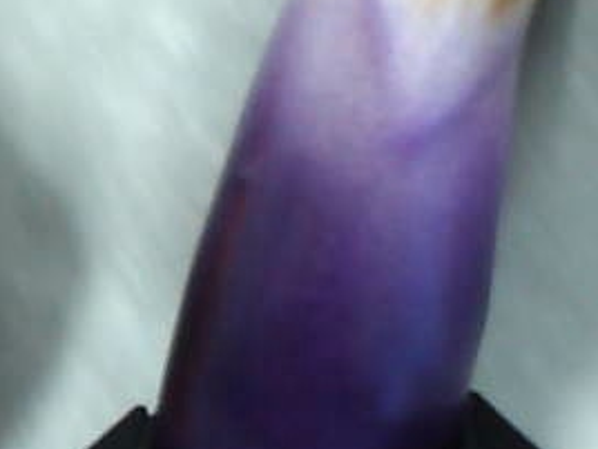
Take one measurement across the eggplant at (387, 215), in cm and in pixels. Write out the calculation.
True size ≈ 2.8 cm
Opposite edges: (217, 194), (493, 228)
Apparent size = √((493 − 217)² + (228 − 194)²) = 278 px
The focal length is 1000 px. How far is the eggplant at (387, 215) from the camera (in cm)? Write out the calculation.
Distance from the camera = focal length × true size ÷ apparent size = 1000 × 2.8 ÷ 278 = 10.1 cm
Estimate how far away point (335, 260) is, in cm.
9.4
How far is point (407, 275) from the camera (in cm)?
9.4
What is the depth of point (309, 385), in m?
0.094
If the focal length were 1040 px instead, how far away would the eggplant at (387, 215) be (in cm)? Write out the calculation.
Distance from the camera = focal length × true size ÷ apparent size = 1040 × 2.8 ÷ 278 = 10.5 cm
